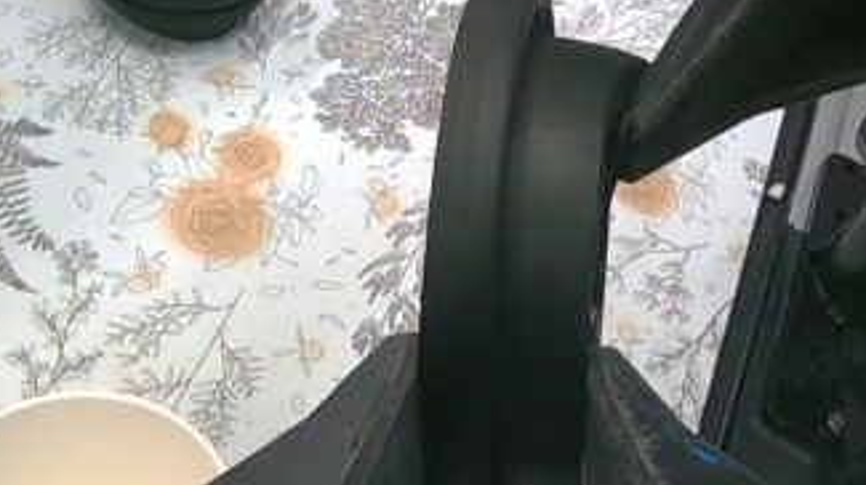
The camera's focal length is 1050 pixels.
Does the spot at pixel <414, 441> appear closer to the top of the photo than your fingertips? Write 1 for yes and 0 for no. 0
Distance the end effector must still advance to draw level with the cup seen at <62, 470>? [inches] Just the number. 2.6
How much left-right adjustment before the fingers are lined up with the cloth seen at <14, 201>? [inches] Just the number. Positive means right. -8.3
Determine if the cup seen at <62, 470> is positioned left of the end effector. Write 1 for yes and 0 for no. 1
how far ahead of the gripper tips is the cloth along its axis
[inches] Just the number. 8.3
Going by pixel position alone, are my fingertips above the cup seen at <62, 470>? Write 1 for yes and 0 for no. 1
